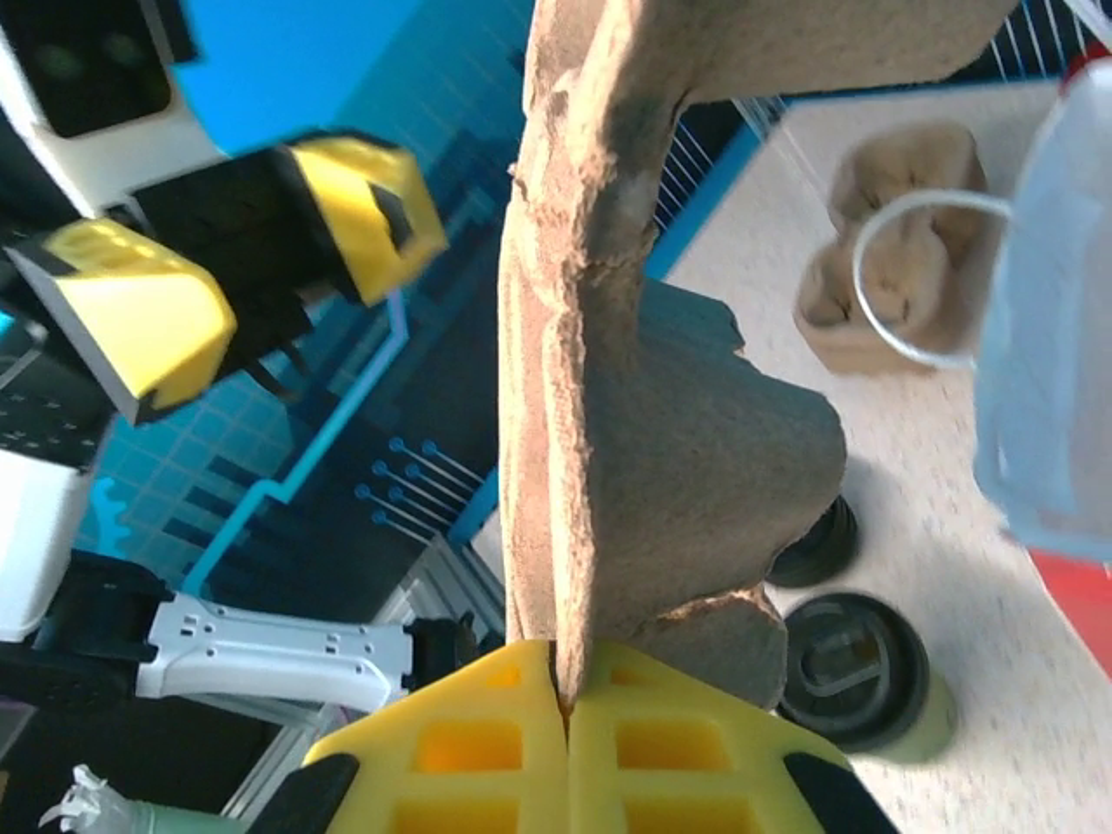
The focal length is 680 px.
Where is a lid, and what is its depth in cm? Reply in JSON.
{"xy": [859, 673], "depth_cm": 35.3}
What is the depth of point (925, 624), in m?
0.456
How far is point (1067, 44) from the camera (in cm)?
59.7
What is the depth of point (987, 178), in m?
0.607
